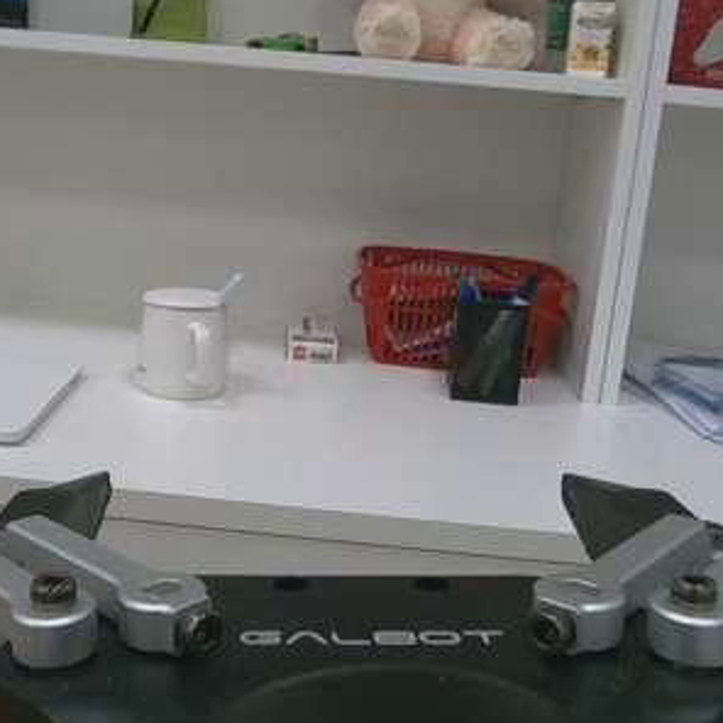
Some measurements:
Teleop here, how wide is the black pen holder so I can set the jaws?
Options: 38 millimeters | 77 millimeters
Answer: 77 millimeters
Can you tell how far the cup at (181, 321) is from the camera?
Options: 921 millimeters | 1962 millimeters
Answer: 921 millimeters
To pick up the cup at (181, 321), how wide is it across?
Options: 46 millimeters | 155 millimeters | 282 millimeters | 85 millimeters
Answer: 85 millimeters
From end to end, how long is the black pen holder?
Options: 112 millimeters | 55 millimeters
Answer: 112 millimeters
